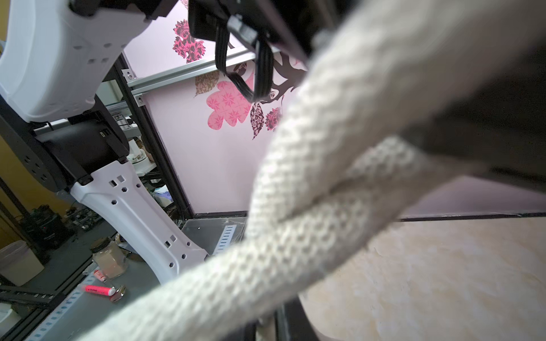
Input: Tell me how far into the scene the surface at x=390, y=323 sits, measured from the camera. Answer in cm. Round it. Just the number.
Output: 31
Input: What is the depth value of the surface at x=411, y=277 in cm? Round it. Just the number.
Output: 36
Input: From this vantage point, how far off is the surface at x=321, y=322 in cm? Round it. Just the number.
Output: 33
